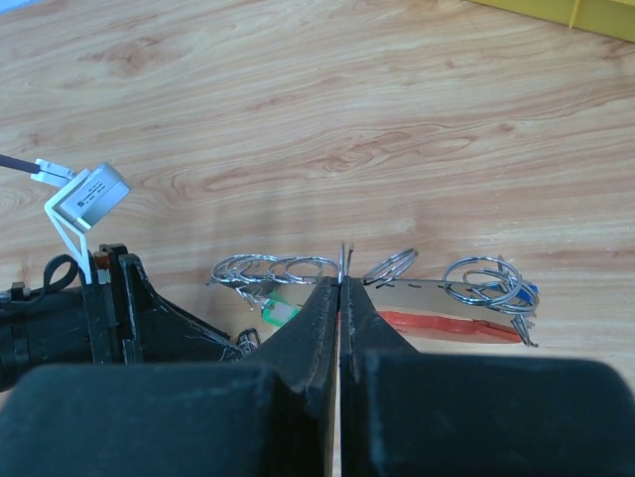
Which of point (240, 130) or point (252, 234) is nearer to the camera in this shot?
point (252, 234)

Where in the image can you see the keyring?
[342,260]

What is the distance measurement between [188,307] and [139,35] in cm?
36.4

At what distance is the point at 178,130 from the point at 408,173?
0.857ft

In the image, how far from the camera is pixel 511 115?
34.5 cm

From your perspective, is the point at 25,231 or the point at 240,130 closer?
the point at 240,130

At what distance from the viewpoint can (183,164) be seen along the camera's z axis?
0.455 meters

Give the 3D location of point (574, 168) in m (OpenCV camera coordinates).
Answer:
(0.199, -0.054, 0.316)

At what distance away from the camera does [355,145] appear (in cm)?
38.9

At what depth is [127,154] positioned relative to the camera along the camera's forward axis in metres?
0.487

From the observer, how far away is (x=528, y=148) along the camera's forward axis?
333 mm

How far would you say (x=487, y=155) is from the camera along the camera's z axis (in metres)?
0.343

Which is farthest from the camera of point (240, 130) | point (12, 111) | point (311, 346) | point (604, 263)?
point (12, 111)

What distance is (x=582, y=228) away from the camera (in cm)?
30.3

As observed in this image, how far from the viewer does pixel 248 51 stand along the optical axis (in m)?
0.470

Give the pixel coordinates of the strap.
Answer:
[429, 296]

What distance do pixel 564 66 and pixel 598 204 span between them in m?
0.124

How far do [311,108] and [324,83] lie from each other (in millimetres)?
30

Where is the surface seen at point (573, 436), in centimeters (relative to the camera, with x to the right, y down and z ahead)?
(1.8, 1.4, 2.9)
